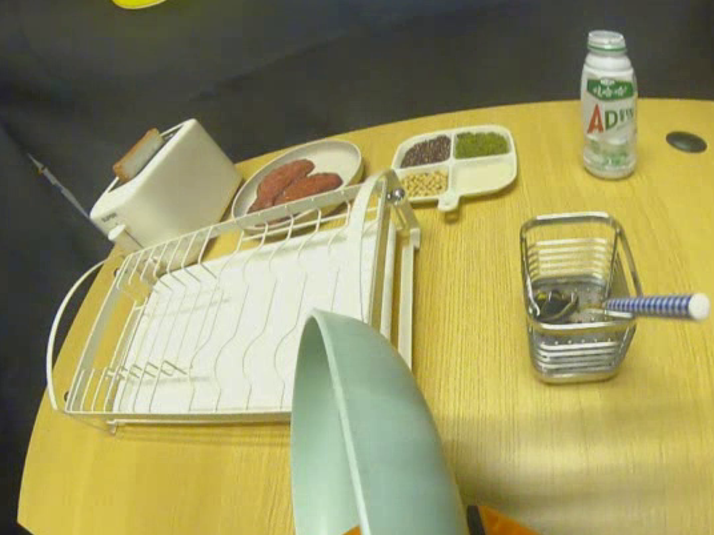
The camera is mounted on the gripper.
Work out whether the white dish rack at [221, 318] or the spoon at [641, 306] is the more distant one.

It would be the white dish rack.

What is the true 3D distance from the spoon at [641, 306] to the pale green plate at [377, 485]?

That's roughly 19.8 cm.

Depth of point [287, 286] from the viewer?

I'd estimate 47.5 cm.

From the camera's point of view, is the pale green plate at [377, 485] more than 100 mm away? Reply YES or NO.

NO.

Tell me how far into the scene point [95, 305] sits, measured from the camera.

The camera is 70.4 cm from point [95, 305].

